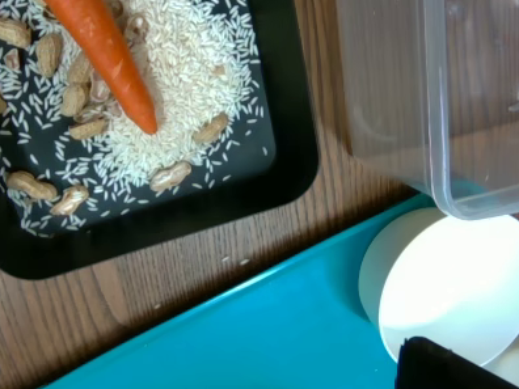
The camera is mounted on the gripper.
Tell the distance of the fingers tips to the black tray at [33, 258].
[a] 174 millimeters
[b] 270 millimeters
[a] 174 millimeters
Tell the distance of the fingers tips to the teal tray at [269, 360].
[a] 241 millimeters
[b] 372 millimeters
[a] 241 millimeters
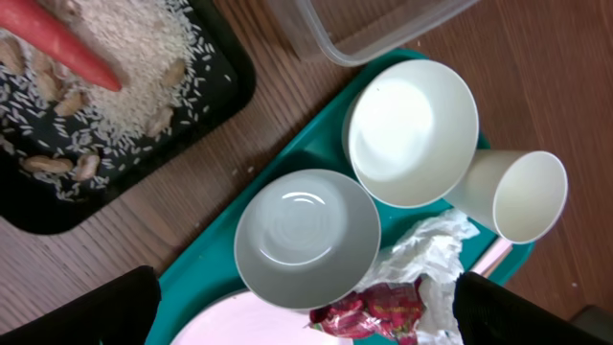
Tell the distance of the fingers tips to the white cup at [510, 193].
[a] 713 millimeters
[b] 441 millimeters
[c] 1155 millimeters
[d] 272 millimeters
[d] 272 millimeters
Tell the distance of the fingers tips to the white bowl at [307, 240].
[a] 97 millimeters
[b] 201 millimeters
[b] 201 millimeters
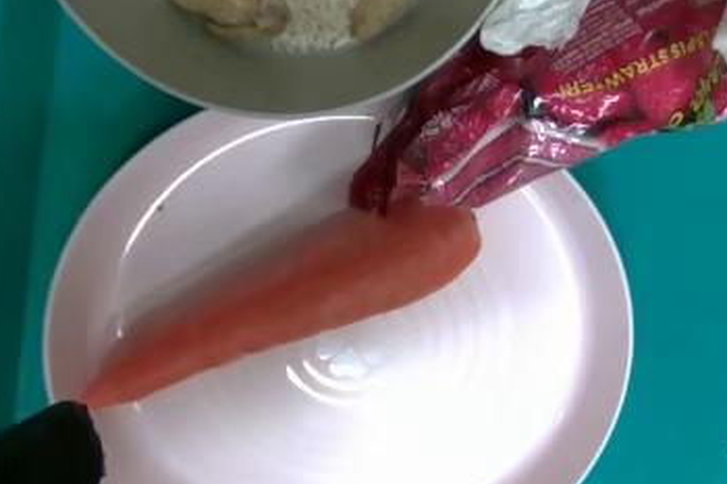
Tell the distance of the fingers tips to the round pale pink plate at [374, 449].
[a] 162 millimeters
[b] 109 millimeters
[a] 162 millimeters
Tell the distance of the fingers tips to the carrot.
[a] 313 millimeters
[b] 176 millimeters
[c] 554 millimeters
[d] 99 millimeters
[d] 99 millimeters
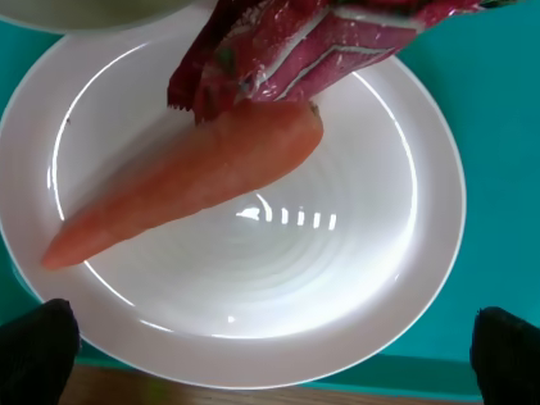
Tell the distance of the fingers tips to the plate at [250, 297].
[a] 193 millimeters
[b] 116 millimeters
[b] 116 millimeters
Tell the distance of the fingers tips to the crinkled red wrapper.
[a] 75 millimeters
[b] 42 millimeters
[a] 75 millimeters
